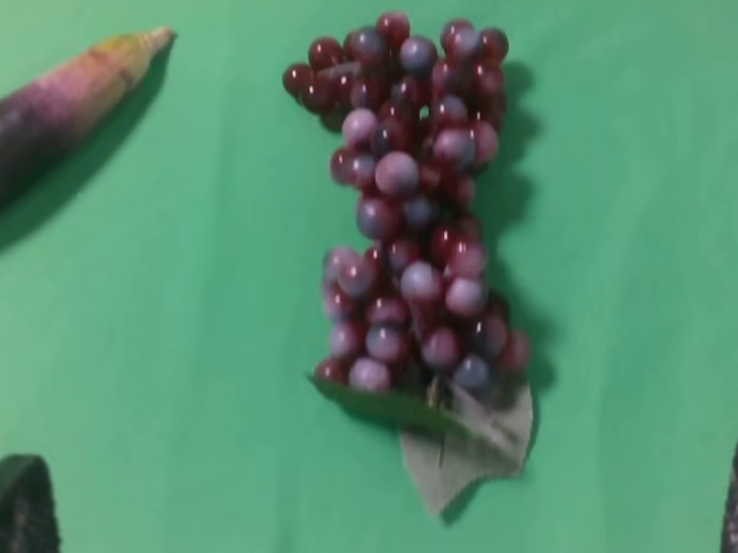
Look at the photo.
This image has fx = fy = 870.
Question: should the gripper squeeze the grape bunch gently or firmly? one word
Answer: Gently

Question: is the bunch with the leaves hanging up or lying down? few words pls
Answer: lying down

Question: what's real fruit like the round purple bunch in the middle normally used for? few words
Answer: eating or making wine

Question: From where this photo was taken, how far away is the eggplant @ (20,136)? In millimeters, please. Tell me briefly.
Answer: I'd say 424 mm.

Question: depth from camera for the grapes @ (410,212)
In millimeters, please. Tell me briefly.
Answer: Maybe 372 mm.

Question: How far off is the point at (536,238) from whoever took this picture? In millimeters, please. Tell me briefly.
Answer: Estimated at 416 mm.

